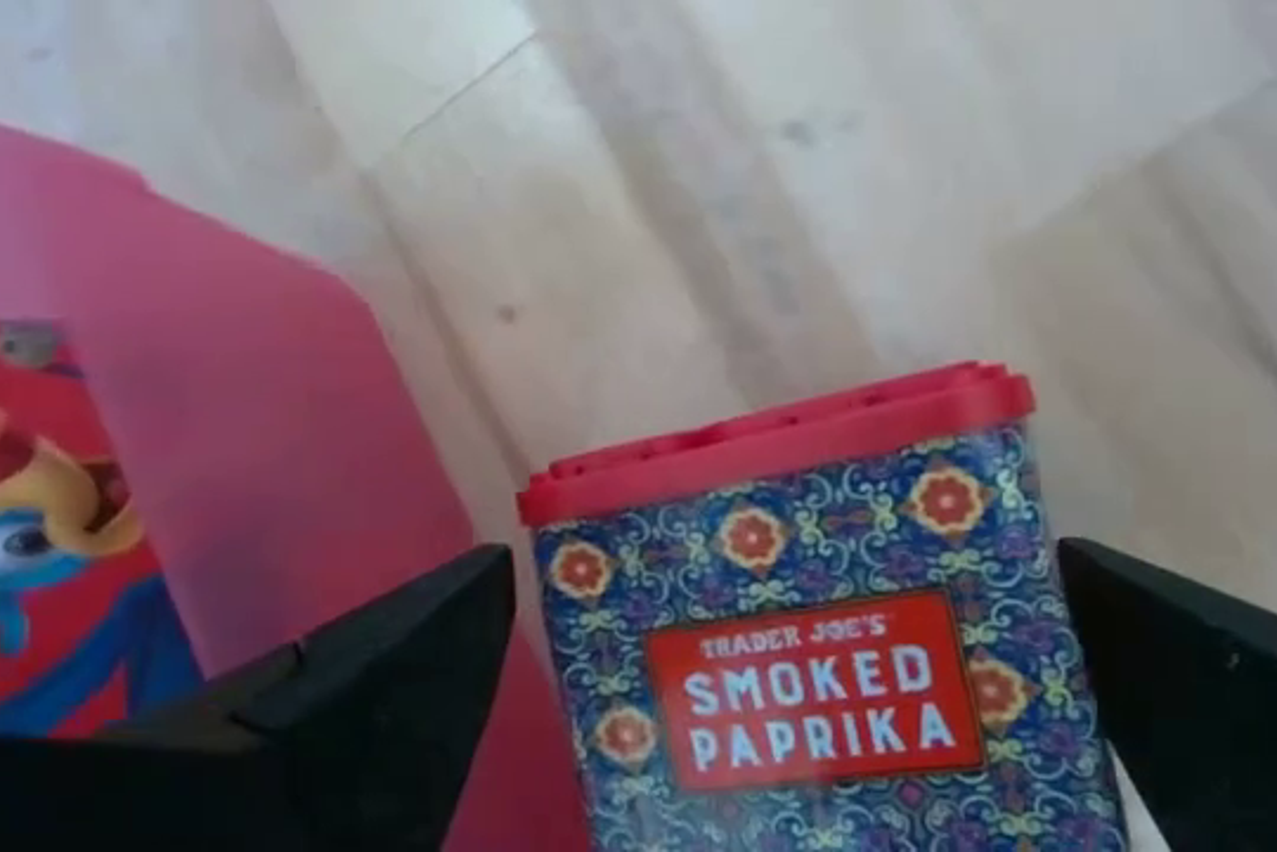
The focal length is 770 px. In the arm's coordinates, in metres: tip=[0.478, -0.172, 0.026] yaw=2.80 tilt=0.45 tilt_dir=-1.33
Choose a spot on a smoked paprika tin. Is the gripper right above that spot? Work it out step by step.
Smoked paprika tin: pixel (807, 625)
Going straight down, the gripper lands at: (777, 568)
Offset right in the picture ≈ 0.006 m
Offset up in the picture ≈ -0.004 m
Picture right, in the arm's axes = (cos(yaw), sin(yaw)) = (cos(2.80), sin(2.80)) = (-0.942, 0.335)
Picture up, in the arm's axes = (-sin(yaw), cos(yaw)) = (-0.335, -0.942)
Move = offset right × picture right + offset up × picture up = 0.006 × (-0.942, 0.335) + (-0.004) × (-0.335, -0.942) = (-0.004, 0.006) m
Goal = tip + move = (0.478, -0.172) + (-0.004, 0.006) = (0.474, -0.166) m
Length of the move = √((-0.004)² + 0.006²) = 0.007 m
Lined up (within 0.02 m)? 0.007 < 0.02, so yes
